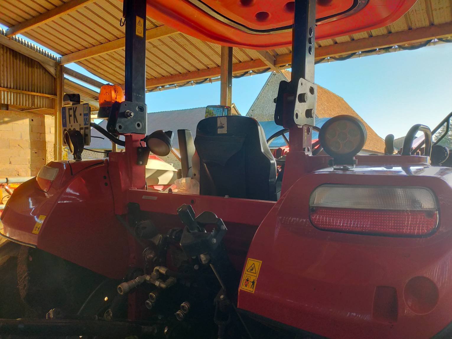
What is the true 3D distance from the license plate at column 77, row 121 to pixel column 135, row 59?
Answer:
0.37 m
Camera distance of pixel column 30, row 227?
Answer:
1.61 m
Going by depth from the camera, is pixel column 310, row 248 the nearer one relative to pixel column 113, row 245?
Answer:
yes
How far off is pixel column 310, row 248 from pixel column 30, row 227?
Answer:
1.04 m
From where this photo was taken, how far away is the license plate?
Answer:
1.88 m
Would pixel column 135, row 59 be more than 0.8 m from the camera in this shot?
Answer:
yes
